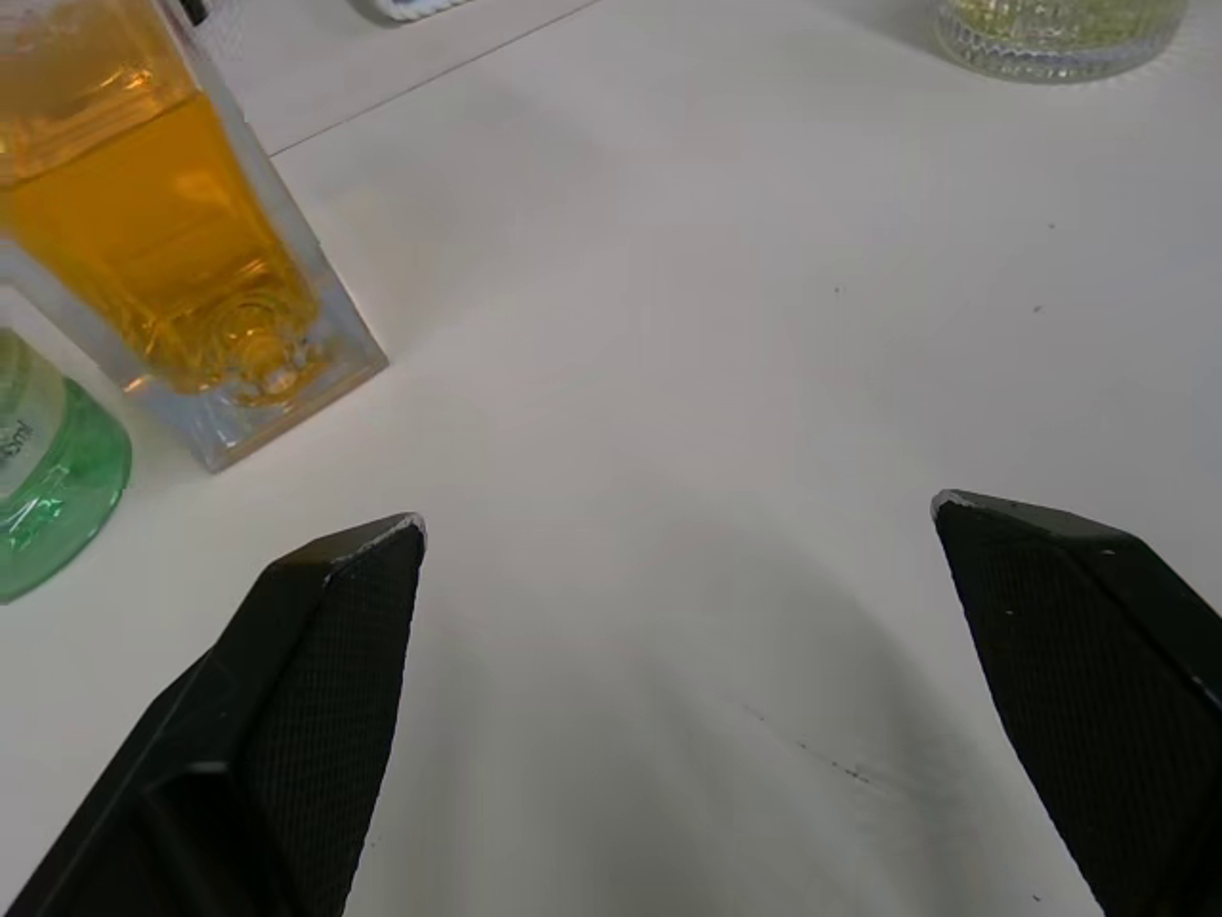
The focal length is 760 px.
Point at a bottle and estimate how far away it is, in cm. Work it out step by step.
Position in the image: (146, 195)
Edge pixels: (54, 273), (261, 151)
Apparent size = sqrt((261 - 54)^2 + (273 - 151)^2) = 240 px
Physical size: about 4.5 cm
Depth = focal length * physical size / apparent size = 760 * 4.5 / 240 = 14.2 cm
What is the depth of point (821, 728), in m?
0.122
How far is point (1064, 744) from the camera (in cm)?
7.4
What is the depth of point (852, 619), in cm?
13.1
